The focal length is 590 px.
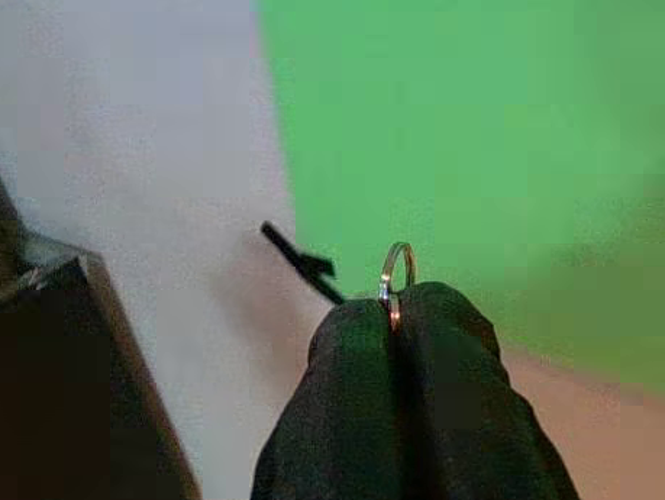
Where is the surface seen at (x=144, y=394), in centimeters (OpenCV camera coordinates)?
(-24.5, 18.9, 76.1)

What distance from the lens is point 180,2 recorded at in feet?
1.285

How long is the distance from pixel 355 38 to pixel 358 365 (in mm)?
289

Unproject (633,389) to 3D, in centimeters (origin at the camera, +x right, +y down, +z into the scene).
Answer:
(17.4, 8.0, 33.2)

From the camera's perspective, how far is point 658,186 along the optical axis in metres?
0.270

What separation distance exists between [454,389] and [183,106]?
41.7cm

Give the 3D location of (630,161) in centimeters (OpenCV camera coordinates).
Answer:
(14.0, -4.1, 27.2)

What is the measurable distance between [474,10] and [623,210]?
121 mm

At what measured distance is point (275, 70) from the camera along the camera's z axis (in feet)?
1.219

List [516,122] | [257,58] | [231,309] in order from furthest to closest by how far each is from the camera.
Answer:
[231,309] → [257,58] → [516,122]

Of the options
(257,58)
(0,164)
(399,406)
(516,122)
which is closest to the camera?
(399,406)

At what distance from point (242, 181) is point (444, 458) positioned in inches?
15.82

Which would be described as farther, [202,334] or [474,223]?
[202,334]

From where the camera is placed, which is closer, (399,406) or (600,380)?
(399,406)

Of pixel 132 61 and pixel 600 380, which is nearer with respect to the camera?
pixel 600 380

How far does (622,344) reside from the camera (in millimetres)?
322

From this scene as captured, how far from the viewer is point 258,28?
0.363 metres

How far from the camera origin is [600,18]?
0.251 metres

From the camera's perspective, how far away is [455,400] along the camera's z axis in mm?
65

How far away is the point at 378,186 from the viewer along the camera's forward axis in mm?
369

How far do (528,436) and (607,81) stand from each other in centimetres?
24.3

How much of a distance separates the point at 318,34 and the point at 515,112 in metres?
0.123

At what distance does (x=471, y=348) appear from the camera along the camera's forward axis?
7.5 centimetres
